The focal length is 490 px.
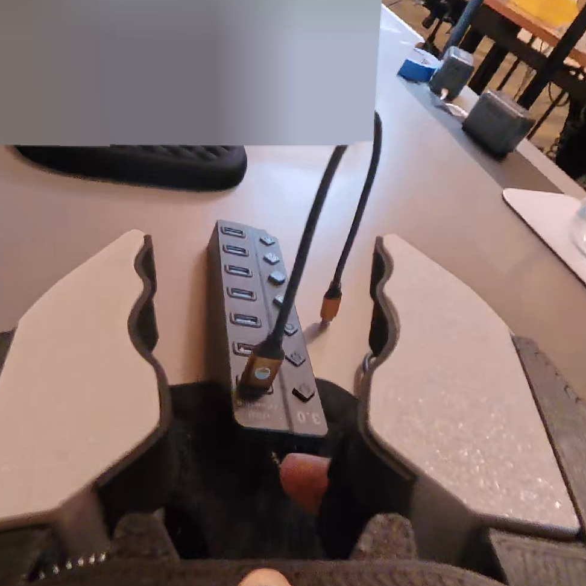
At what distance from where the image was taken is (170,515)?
196 millimetres

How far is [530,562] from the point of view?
0.061 metres

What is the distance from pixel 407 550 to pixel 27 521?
0.153 ft

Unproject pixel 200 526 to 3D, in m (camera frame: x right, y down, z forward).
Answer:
(-0.038, 0.092, 0.199)

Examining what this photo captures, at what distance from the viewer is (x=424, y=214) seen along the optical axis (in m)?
0.492

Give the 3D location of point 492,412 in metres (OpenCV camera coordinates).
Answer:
(0.031, 0.018, 0.079)

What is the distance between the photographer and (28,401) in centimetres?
7.5

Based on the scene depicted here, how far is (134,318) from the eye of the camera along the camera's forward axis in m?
0.094

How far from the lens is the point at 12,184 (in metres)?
0.305

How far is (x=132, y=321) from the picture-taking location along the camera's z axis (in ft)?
0.304

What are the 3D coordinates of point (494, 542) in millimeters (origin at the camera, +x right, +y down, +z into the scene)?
(24, 30, 63)

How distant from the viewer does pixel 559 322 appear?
1.464ft

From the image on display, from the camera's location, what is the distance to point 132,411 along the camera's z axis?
0.075 m
